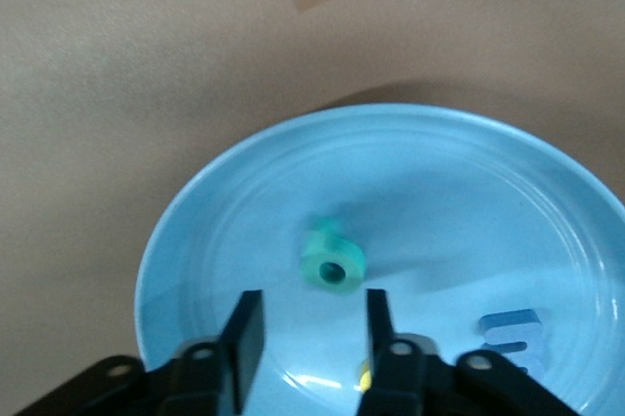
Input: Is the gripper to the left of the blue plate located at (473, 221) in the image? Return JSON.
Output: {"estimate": true}
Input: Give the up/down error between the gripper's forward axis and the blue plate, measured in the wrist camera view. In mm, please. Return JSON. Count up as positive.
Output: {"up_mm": 34}
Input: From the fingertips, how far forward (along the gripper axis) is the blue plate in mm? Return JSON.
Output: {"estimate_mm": 7}
